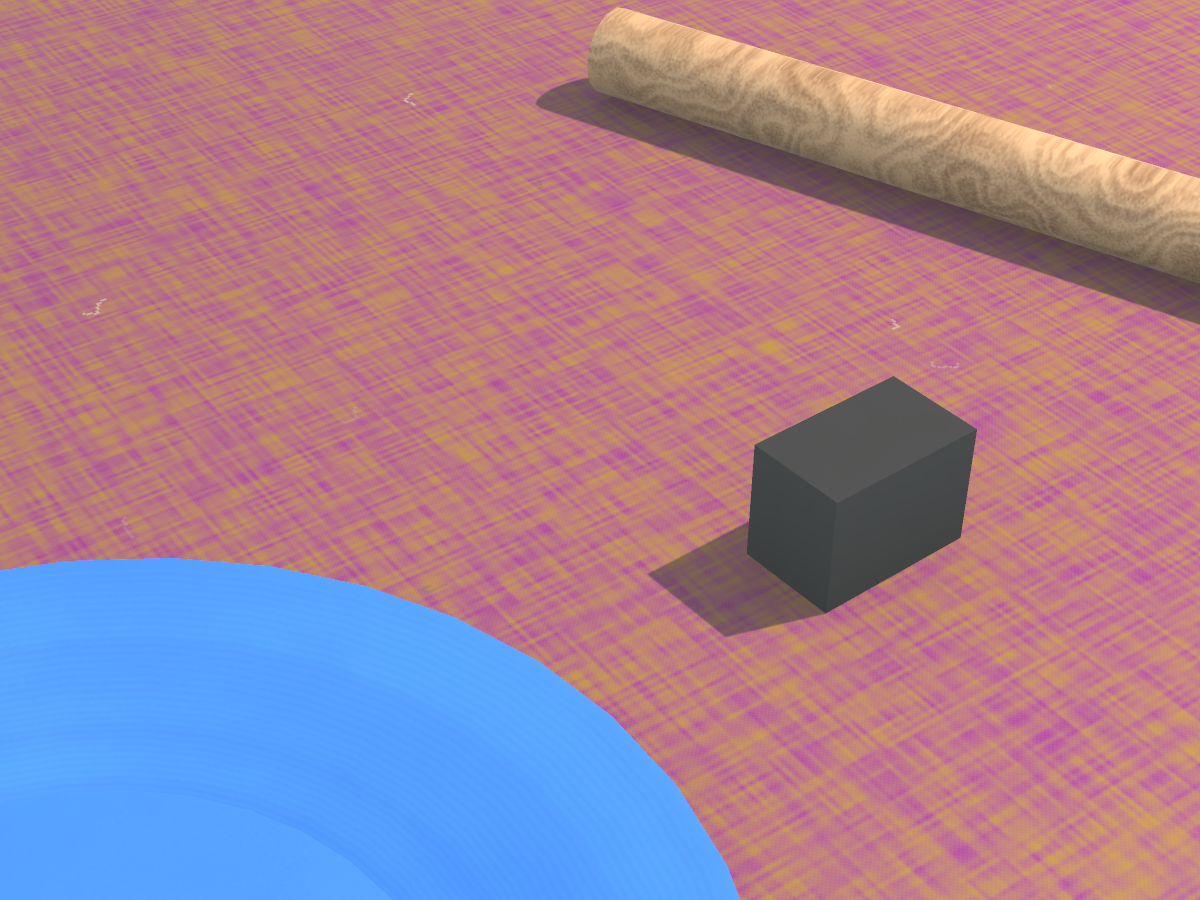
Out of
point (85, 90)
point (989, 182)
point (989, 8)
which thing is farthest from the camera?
point (989, 8)

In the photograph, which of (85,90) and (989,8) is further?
(989,8)

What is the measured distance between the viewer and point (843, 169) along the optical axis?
55.8 cm

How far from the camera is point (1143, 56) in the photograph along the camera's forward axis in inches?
24.56

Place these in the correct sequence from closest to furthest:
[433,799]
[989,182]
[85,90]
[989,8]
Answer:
[433,799] < [989,182] < [85,90] < [989,8]

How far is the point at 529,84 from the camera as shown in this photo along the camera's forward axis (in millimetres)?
604

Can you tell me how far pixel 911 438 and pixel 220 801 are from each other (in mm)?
155

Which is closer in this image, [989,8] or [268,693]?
[268,693]

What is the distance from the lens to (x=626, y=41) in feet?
1.894

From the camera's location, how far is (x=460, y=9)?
0.644 metres

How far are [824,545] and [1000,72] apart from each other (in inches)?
9.99

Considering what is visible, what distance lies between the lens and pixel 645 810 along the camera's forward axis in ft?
1.155

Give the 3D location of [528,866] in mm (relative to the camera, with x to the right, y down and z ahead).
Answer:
(-12, 71, 350)

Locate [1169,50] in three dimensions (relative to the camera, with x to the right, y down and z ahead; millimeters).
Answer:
(174, -122, 627)

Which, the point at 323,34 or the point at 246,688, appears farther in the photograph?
the point at 323,34

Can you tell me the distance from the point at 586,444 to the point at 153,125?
0.631ft

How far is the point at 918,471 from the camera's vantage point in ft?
1.361

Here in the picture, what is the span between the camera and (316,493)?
448 millimetres

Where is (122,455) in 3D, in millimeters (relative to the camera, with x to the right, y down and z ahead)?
(-106, 1, 458)

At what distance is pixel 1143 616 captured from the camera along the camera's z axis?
419mm

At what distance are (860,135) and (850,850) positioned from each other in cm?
23.6

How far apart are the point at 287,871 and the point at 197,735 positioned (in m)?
0.035

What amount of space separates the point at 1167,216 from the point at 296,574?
24.1 cm
